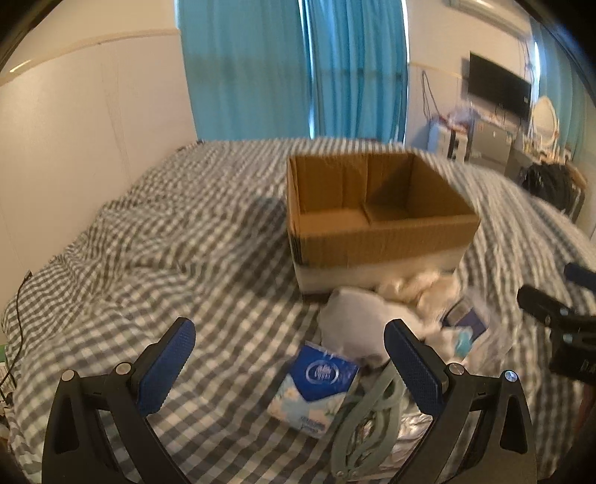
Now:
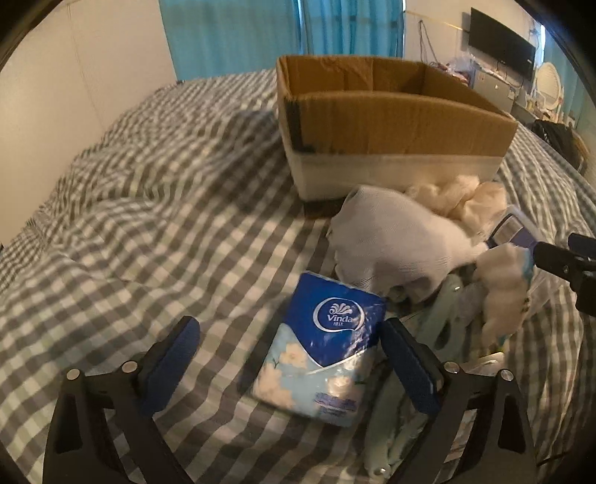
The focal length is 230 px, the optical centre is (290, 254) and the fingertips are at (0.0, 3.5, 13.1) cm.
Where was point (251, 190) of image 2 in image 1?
[264, 277]
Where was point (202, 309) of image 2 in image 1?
[230, 365]
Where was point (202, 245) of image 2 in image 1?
[229, 320]
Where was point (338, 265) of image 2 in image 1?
[323, 341]
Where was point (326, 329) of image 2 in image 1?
[312, 381]
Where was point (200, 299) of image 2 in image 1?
[228, 358]
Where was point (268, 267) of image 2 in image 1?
[275, 339]
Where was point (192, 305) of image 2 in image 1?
[223, 363]
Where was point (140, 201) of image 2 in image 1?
[175, 273]
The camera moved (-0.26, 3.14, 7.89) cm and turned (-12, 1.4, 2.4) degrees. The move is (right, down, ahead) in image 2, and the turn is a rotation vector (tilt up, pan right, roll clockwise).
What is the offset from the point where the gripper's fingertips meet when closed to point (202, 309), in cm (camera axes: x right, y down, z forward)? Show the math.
Same point in image 1: (230, 365)
Lens distortion: noticeable, but triangulation still works here
Corrected for the turn = (230, 365) rotated by (12, -1.4, -2.4) degrees = (232, 313)
Disparity in x = 232 − 202 = 30 px
Pixels from centre = 232 − 290 = -58 px
Depth = (focal length × move right − pixels from centre × move ahead) / disparity = (230 × (-0.26) − (-58) × 7.89) / 30 = (-59.8 − (-457.62)) / 30 = 397.82 / 30 = 13.3 cm
Right of the camera ≈ -5.4 cm
Down from the camera ≈ 3.4 cm
From the fingertips = (right, down, depth) − fingertips = (-5.4, 3.4, 13.3) − (0.0, 3.5, 13.1) = (-5.4, -0.1, 0.2) cm
Would the fingertips close on that exact spot? no
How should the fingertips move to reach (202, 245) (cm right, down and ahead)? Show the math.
Same point in image 1: (229, 320)
Lens distortion: too large to triangulate
Depth ≈ 16.8 cm
Right of the camera ≈ -6.7 cm
Down from the camera ≈ -0.8 cm
From the fingertips = (right, down, depth) − fingertips = (-6.7, -0.8, 16.8) − (0.0, 3.5, 13.1) = (-6.7, -4.3, 3.7) cm
Would the fingertips close on that exact spot? no
